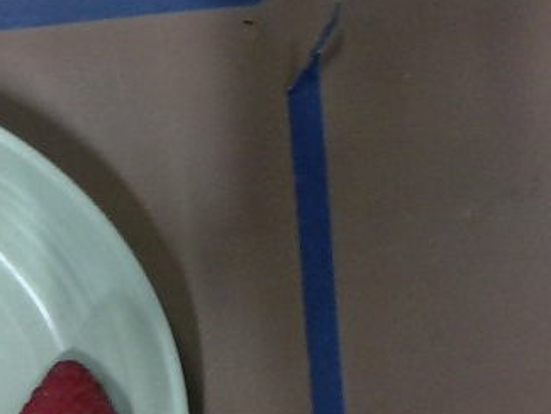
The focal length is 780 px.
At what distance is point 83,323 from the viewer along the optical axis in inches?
8.56

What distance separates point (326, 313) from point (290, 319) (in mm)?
12

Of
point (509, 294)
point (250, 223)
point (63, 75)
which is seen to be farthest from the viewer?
point (509, 294)

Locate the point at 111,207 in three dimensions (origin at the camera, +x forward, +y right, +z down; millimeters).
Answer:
(219, -46, 0)

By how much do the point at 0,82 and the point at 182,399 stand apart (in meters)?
0.10

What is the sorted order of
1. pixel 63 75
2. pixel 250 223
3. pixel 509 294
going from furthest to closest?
pixel 509 294, pixel 250 223, pixel 63 75

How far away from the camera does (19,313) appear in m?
0.21

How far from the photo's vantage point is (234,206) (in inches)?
8.96

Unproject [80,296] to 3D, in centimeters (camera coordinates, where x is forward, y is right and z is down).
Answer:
(21.6, -5.4, 2.4)

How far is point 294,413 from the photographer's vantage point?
240mm

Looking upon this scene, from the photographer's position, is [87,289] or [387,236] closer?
[87,289]

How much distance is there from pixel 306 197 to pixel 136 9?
0.07 meters

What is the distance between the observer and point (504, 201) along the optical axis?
9.88 inches

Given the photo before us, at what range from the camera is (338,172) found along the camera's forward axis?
0.771 ft

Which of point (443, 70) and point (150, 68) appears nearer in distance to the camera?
point (150, 68)

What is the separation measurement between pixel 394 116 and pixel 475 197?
0.04 m

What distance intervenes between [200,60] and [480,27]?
0.09 m

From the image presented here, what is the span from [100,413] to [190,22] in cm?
11.1

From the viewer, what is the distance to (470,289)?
0.25 metres

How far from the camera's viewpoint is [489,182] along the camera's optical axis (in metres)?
0.25

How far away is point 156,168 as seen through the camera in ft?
0.72

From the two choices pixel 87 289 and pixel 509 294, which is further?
pixel 509 294

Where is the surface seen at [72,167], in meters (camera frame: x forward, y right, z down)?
(0.213, -0.056, -0.011)
